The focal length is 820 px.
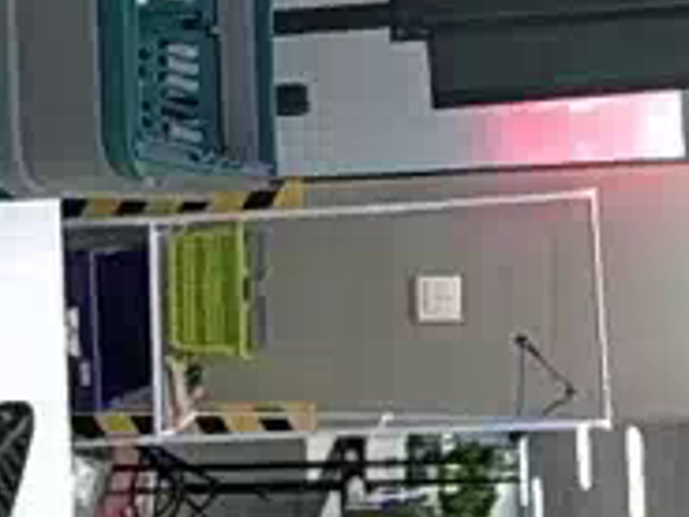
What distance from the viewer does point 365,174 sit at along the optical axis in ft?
7.655

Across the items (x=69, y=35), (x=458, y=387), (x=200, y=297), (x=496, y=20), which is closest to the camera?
(x=69, y=35)

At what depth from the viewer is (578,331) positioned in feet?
7.396

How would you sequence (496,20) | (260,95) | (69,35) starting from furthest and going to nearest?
(496,20)
(260,95)
(69,35)

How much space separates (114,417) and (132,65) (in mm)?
2224

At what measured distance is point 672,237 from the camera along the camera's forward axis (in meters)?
2.203

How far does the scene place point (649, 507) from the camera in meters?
5.026

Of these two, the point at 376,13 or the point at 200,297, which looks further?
the point at 200,297

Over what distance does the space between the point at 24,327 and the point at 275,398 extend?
5.380 ft

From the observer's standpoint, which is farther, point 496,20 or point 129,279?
point 129,279

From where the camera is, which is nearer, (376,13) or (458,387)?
(376,13)

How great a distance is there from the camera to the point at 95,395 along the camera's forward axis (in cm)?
183.2

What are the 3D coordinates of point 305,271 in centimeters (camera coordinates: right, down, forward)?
(-11.1, 3.2, 233.8)

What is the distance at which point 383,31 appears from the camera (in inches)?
91.70

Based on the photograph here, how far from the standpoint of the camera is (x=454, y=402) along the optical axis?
7.538ft

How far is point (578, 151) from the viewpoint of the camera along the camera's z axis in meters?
2.259

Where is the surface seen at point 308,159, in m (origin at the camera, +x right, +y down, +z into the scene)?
(-0.102, -0.290, 2.339)

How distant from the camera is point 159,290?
79.63 inches

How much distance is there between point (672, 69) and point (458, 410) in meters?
1.121

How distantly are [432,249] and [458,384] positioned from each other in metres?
0.380

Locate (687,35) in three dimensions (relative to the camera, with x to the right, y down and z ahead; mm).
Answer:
(662, -431, 1524)

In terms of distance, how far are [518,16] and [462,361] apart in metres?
1.085

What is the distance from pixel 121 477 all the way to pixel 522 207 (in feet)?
5.696
